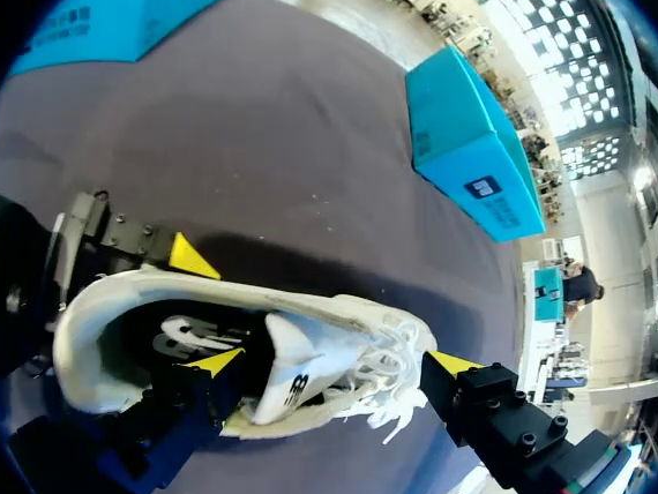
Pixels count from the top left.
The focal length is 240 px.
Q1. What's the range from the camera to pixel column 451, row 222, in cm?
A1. Roughly 37.9 cm

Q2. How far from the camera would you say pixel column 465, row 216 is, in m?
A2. Roughly 0.417 m

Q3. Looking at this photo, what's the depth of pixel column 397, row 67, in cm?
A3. Roughly 42.8 cm

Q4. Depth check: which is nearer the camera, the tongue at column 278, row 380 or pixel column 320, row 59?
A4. The tongue at column 278, row 380

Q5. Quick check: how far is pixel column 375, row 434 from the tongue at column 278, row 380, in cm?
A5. Roughly 22.7 cm

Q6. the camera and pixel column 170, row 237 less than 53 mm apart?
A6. No

